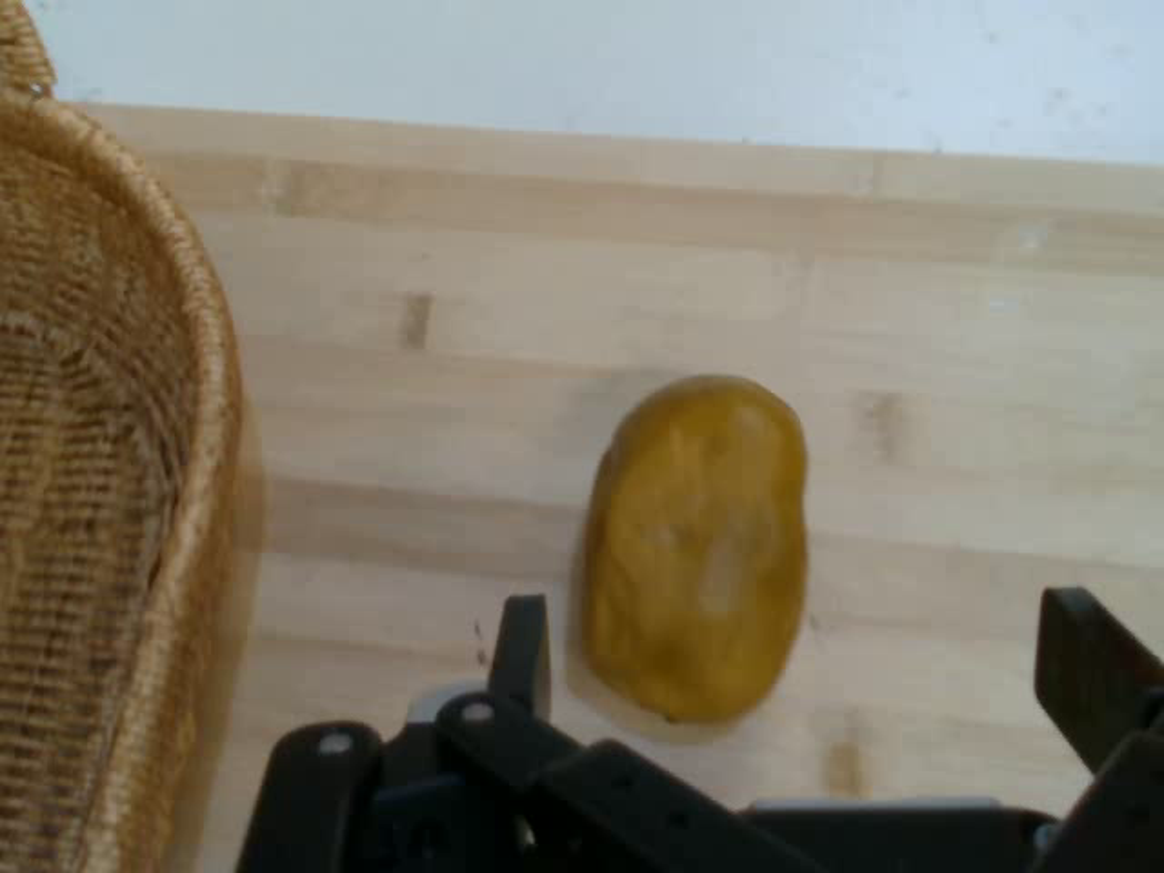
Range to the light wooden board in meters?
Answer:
About 0.362 meters
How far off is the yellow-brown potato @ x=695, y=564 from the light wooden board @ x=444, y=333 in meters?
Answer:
About 0.134 meters
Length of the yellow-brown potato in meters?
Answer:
About 0.089 meters
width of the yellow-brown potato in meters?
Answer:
About 0.056 meters
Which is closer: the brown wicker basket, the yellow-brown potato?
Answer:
The yellow-brown potato
